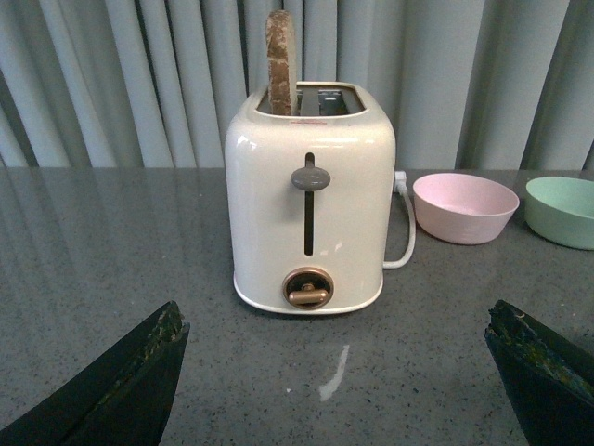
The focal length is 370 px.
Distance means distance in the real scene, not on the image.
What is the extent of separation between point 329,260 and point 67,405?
0.722 feet

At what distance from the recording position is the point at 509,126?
58.2 centimetres

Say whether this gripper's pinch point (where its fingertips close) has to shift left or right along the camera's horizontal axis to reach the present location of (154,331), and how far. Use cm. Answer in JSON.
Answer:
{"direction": "left", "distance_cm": 4.1}

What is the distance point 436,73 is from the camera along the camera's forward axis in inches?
21.35

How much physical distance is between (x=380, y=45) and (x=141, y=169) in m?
0.428

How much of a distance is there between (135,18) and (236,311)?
0.439m

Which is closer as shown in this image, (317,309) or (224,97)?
(317,309)

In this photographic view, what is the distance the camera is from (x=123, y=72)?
21.48 inches

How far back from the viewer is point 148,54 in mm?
540

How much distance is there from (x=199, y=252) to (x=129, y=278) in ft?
0.243

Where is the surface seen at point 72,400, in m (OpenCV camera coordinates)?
(-0.040, 0.030, 0.065)

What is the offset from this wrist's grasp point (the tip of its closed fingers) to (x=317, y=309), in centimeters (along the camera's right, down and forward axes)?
(0.8, 4.3, 19.2)

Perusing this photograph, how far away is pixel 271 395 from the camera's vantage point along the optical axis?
0.250 m

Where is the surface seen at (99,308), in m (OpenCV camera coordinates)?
(-0.174, 0.071, 0.324)

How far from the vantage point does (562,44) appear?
1.742 feet

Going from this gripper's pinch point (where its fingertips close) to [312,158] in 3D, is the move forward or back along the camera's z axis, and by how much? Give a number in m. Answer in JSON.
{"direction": "forward", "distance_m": 0.136}

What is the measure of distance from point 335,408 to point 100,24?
0.591 meters

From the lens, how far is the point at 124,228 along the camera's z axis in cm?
45.0

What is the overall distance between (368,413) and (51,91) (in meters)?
0.659

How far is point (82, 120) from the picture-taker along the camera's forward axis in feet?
1.935

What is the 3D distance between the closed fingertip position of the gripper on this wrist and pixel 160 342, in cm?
4.4

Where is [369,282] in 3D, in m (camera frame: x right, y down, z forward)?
(0.058, 0.043, 0.295)

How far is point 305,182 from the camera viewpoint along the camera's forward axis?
0.221m

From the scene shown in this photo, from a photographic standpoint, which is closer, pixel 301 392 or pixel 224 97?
pixel 301 392

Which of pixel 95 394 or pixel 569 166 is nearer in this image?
pixel 95 394

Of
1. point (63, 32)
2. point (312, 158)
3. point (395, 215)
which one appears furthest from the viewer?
point (63, 32)

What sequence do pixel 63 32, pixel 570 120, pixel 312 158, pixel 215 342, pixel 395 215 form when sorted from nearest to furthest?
pixel 312 158, pixel 215 342, pixel 395 215, pixel 63 32, pixel 570 120
